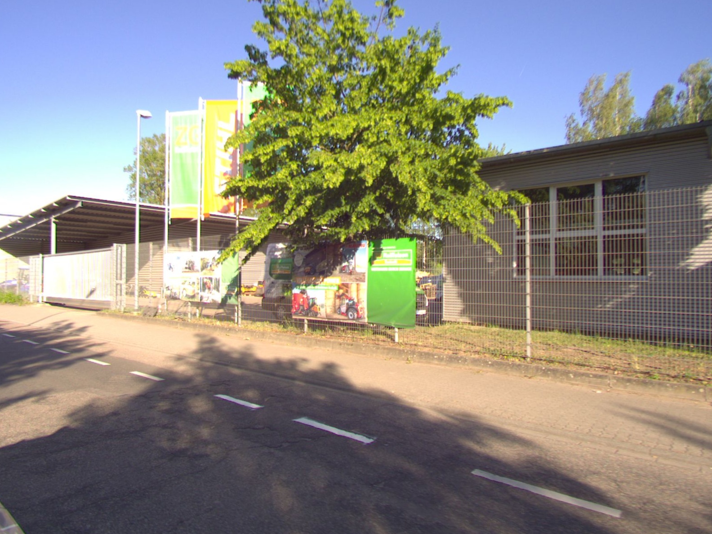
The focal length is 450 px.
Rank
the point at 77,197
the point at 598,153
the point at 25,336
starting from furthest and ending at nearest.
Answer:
the point at 77,197
the point at 25,336
the point at 598,153

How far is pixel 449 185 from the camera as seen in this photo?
8.69 metres

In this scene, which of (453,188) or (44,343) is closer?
(453,188)

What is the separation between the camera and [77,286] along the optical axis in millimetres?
19797

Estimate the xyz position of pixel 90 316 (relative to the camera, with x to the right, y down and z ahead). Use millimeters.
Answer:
(-10982, 1987, 17915)

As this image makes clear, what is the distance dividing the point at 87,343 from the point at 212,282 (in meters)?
3.55

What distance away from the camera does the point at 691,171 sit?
9811 millimetres

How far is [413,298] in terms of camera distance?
341 inches

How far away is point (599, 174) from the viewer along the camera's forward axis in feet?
35.6

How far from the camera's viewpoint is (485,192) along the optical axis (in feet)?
27.3

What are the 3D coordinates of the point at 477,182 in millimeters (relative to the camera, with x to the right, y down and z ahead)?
(2108, -1436, 7961)

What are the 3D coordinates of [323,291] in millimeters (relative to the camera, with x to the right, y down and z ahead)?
(-729, 518, 9988)

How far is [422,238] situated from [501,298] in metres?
3.37

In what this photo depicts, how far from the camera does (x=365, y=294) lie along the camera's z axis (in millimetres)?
9298

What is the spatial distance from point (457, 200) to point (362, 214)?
68.2 inches

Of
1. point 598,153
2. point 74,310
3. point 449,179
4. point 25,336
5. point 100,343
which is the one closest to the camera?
point 449,179

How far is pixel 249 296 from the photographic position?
38.3 ft

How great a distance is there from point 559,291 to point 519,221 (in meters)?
2.44

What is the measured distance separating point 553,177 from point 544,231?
154 centimetres

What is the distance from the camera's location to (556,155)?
11009 millimetres

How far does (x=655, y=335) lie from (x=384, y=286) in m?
6.09

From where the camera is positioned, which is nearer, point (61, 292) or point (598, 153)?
point (598, 153)
